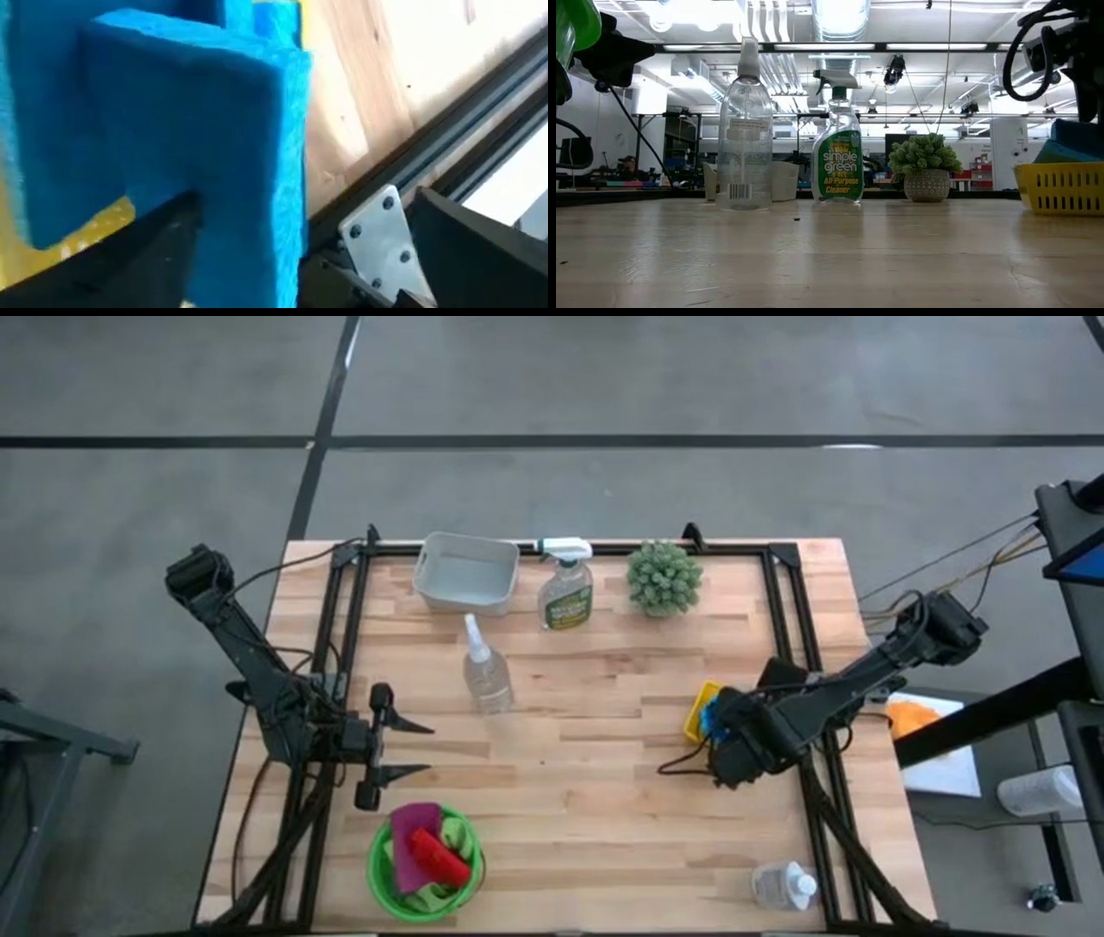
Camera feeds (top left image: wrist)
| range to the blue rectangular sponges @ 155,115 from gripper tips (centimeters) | 5.1 |
